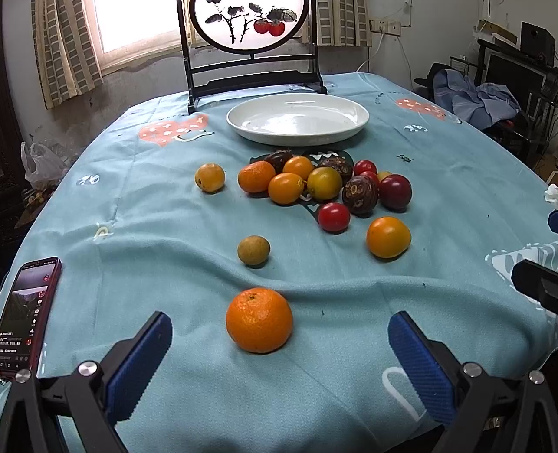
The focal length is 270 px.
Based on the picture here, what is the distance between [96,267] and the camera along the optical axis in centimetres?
24.0

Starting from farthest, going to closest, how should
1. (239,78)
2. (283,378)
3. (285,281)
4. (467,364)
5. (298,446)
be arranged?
1. (239,78)
2. (285,281)
3. (283,378)
4. (298,446)
5. (467,364)

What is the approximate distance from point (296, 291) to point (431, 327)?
0.106 meters

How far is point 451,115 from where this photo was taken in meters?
0.531

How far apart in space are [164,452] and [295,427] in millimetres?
85

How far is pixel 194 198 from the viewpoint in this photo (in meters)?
0.318

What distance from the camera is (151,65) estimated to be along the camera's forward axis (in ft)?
3.328

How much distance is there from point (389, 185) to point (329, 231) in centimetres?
8.6

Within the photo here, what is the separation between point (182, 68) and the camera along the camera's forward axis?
1.067 m

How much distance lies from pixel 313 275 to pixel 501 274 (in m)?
0.187

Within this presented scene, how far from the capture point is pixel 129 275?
0.231m

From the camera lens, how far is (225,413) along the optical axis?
5.17 inches

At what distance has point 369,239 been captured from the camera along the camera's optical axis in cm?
22.8

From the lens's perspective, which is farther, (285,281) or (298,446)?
(285,281)

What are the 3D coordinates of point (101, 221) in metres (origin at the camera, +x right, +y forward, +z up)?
(-0.238, 0.300, 0.009)

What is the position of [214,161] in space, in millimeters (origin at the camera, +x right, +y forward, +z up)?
(-97, 384, 98)

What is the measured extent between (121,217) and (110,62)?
124.7cm

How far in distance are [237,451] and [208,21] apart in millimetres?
800

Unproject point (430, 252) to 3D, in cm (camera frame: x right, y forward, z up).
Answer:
(14.6, 22.7, -2.4)

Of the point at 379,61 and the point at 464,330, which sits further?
the point at 379,61

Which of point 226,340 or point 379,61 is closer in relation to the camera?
point 226,340

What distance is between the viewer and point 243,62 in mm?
604

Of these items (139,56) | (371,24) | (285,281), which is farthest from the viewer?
(371,24)
